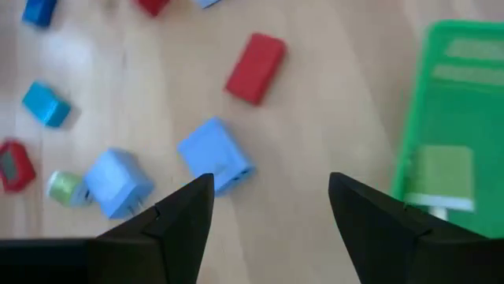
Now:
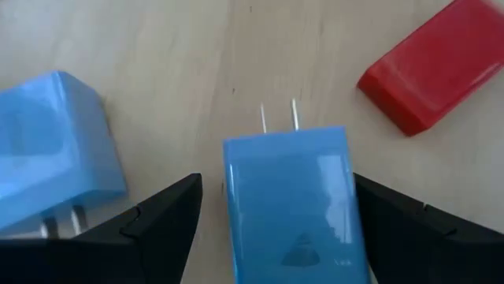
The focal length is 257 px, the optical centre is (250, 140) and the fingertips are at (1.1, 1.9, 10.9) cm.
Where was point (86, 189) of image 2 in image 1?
[134, 186]
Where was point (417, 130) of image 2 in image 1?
[256, 103]
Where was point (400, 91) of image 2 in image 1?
[239, 89]
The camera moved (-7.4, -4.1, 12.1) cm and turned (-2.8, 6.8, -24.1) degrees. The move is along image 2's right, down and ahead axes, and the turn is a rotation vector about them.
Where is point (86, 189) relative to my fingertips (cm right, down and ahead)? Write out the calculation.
Same point in image 1: (134, 186)
Lens distortion: small
Without the rotation = (134, 186) rotated by (2.8, -6.8, 24.1) degrees = (89, 115)
Disparity in y = 115 - 189 = -74 px
Pixels from centre = 115 - 140 = -25 px
Depth = (focal length * move down - pixels from centre * move ahead) / disparity = (257 * (-4.1) - (-25) * 12.1) / (-74) = (-1053.7 - (-302.5)) / (-74) = -751.2 / (-74) = 10.2 cm
Right of the camera = (x - centre x) * depth / focal length = (86 - 250) * 10.2 / 257 = -6.5 cm
Down from the camera = (y - centre y) * depth / focal length = (189 - 140) * 10.2 / 257 = 1.9 cm
Offset = (right, down, depth) - fingertips = (-6.5, 1.9, 10.2) - (1.1, 1.9, 10.9) = (-7.6, 0.0, -0.7) cm
Between the fingers? no
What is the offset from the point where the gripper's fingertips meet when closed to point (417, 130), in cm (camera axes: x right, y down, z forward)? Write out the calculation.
Same point in image 1: (256, 103)
Lens distortion: small
Without the rotation = (256, 103) rotated by (2.8, -6.8, 24.1) degrees = (244, 90)
Disparity in x = 244 - 417 = -173 px
Pixels from centre = 244 - 250 = -6 px
Depth = (focal length * move right - pixels from centre * move ahead) / disparity = (257 * (-7.4) - (-6) * 12.1) / (-173) = (-1901.8 - (-72.6)) / (-173) = -1829.2 / (-173) = 10.6 cm
Right of the camera = (x - centre x) * depth / focal length = (417 - 250) * 10.6 / 257 = 6.9 cm
Down from the camera = (y - centre y) * depth / focal length = (130 - 140) * 10.6 / 257 = -0.4 cm
Offset = (right, down, depth) - fingertips = (6.9, -0.4, 10.6) - (1.1, 1.9, 10.9) = (5.8, -2.3, -0.3) cm
Between the fingers? no
